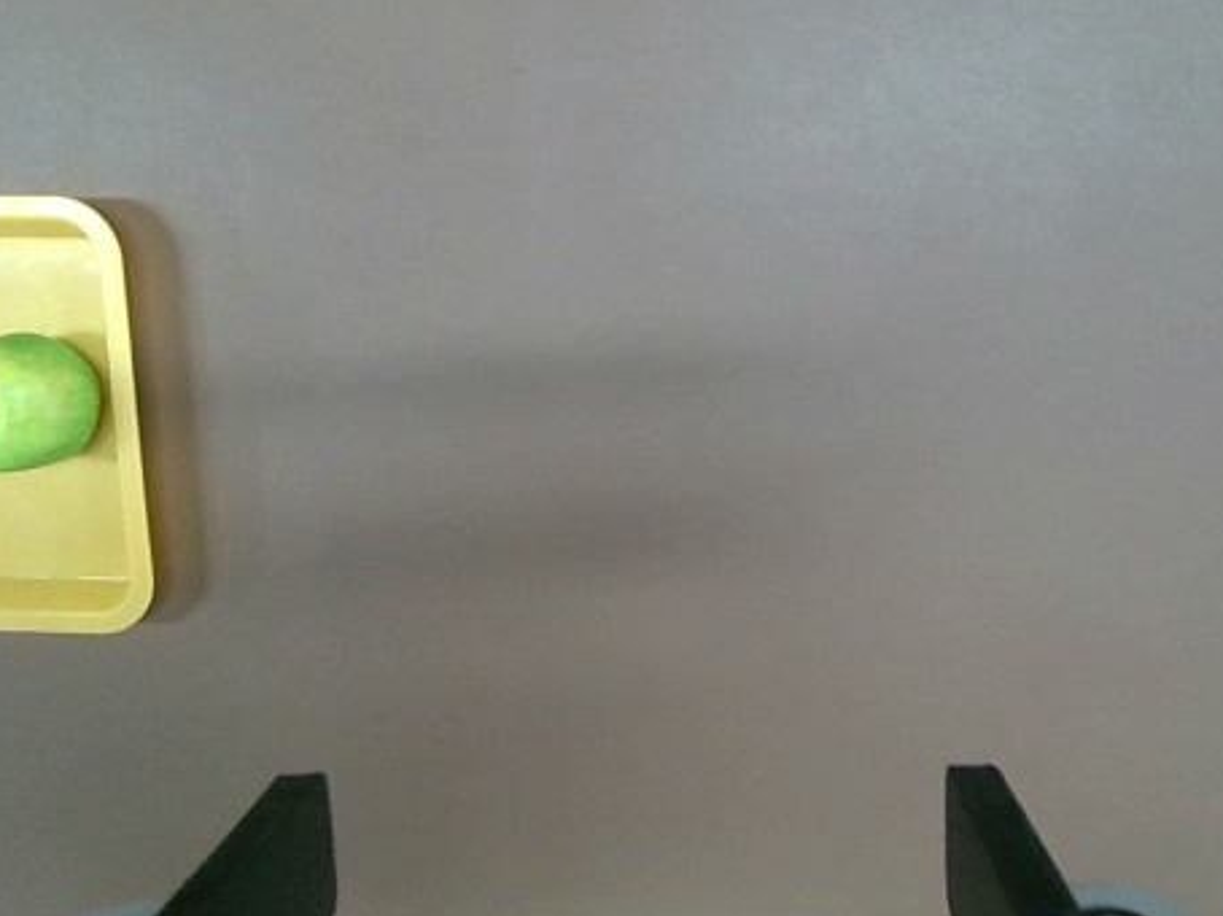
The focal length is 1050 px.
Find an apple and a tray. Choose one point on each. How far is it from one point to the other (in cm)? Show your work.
Apple: pixel (20, 402), depth ≈ 56.6 cm
Tray: pixel (4, 575), depth ≈ 66.1 cm
Difference across the image ≈ 13.3 cm
Depth difference = 66.1 - 56.6 = 9.5 cm
Straight-line distance = √(difference across the image² + depth difference²) = √(13.3² + 9.5²) = 16.3 cm
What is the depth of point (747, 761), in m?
0.65
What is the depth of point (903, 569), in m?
0.62
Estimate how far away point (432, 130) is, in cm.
59.4
